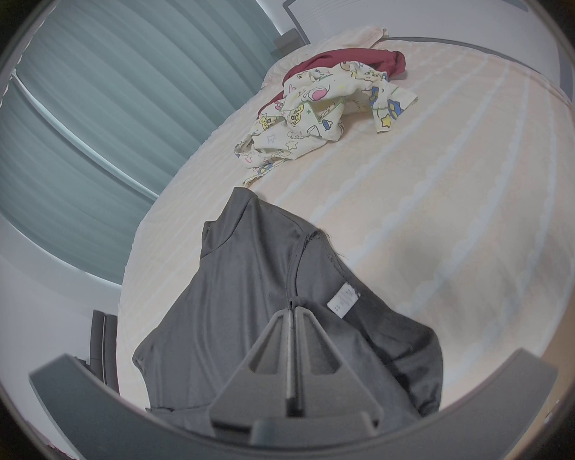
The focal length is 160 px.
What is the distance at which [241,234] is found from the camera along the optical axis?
26.7 centimetres

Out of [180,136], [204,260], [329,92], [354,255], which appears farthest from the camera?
[180,136]

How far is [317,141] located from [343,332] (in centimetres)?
29.1

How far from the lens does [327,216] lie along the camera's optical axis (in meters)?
0.21

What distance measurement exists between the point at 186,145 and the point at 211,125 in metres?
0.28

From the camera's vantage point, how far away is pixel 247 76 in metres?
1.03

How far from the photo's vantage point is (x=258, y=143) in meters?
0.32

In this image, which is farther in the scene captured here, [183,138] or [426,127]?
[183,138]

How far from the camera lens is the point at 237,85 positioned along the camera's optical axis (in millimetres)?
1047

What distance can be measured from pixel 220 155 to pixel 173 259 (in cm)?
42.2

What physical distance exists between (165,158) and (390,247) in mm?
1641

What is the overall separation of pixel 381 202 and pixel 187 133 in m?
1.53

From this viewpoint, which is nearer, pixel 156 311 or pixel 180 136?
pixel 156 311

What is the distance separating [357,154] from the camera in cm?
22.9

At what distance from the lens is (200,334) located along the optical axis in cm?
23.1

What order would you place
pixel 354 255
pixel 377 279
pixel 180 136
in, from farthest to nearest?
pixel 180 136 → pixel 354 255 → pixel 377 279

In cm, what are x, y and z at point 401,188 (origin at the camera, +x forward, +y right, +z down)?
(17.2, 13.9, -5.0)

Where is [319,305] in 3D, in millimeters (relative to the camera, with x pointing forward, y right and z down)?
(165, 34, 80)

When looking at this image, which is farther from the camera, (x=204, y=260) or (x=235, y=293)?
(x=204, y=260)

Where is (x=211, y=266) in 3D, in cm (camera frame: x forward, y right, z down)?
(28.2, -13.9, 6.8)

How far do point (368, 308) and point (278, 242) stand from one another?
139 millimetres

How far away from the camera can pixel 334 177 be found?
234mm

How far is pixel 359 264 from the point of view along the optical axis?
16.7cm
